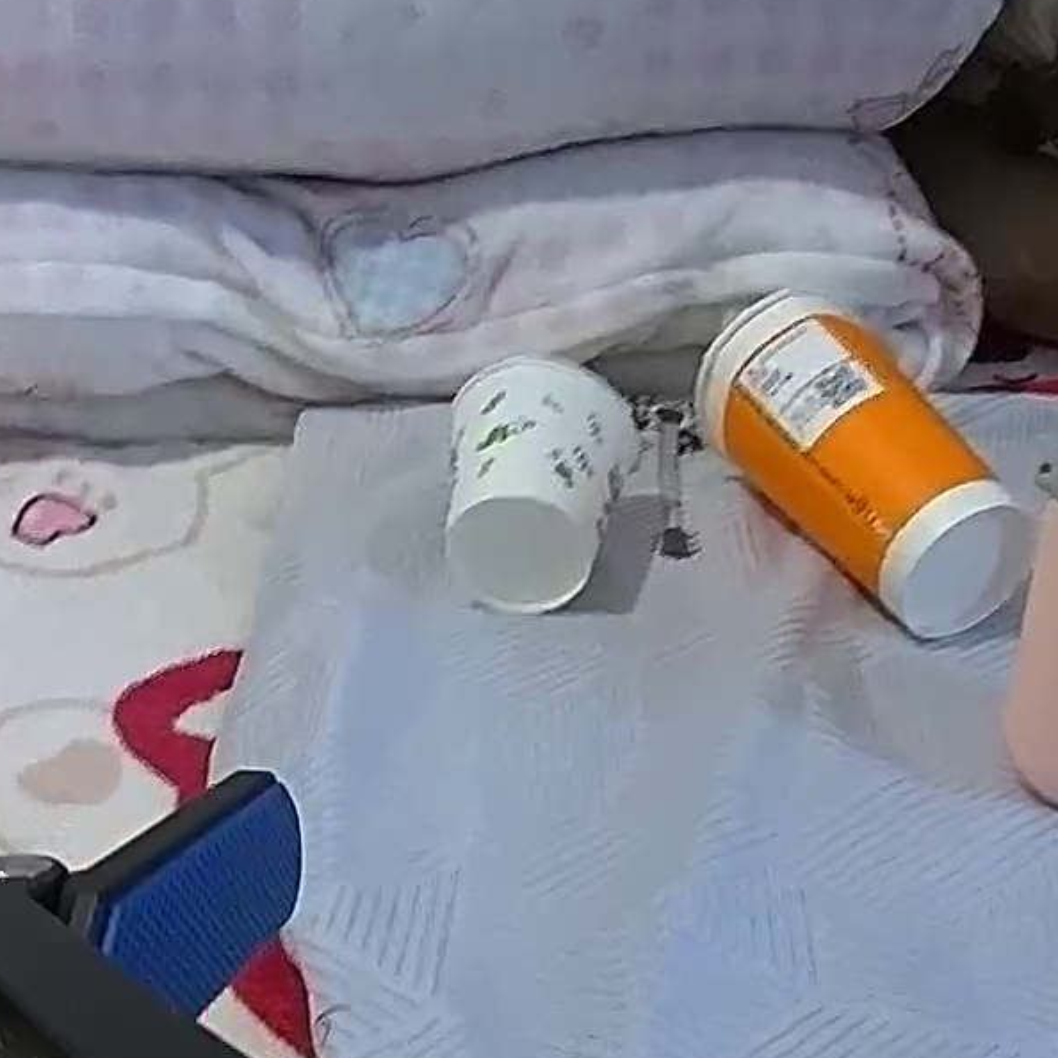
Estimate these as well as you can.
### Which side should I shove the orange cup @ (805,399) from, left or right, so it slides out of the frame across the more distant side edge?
Right.

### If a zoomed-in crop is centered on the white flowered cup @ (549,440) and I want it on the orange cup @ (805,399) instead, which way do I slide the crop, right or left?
Right.

